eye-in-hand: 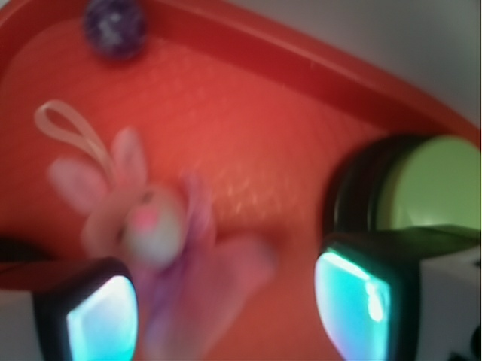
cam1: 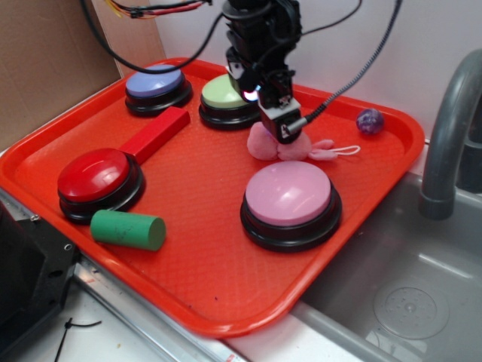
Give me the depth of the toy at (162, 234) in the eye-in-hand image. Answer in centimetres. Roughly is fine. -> 7 centimeters.
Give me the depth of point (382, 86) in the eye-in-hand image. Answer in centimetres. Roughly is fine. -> 11 centimeters.
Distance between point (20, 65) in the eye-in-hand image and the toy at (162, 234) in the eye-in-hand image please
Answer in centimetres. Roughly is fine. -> 11 centimeters.
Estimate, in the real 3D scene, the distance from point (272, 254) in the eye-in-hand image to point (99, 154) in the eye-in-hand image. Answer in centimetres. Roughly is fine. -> 9 centimeters.
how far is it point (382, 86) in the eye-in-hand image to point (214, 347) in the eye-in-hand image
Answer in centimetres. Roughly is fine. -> 14 centimeters.
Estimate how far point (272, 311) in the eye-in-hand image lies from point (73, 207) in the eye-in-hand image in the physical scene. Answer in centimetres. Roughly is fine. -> 10 centimeters.
